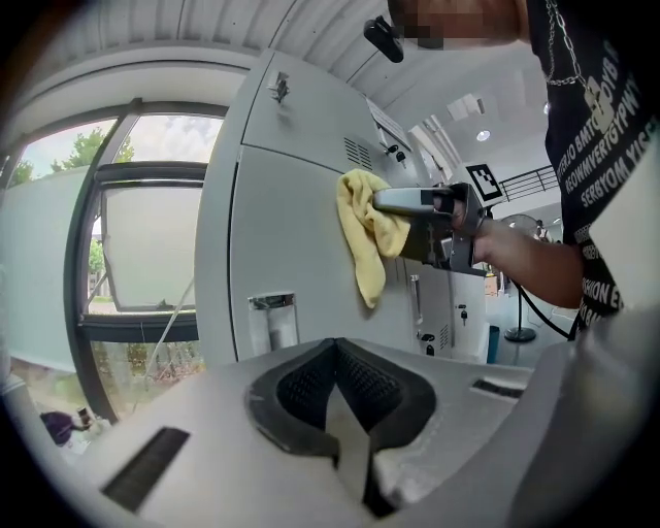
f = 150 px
* **dist pixel <190, 223> to pixel <258, 154> (millimeters):** 911
* **dist pixel <227, 325> to pixel <274, 144> (millimeters):** 224
* **dist pixel <265, 293> to pixel <356, 179> (millimeters):** 171
* **far object pixel <384, 220> vs pixel <227, 325>:** pixel <384, 220>
* **distance from camera to pixel <265, 293> (millimeters):** 138
* **pixel <258, 154> camera range (millimeters):** 160
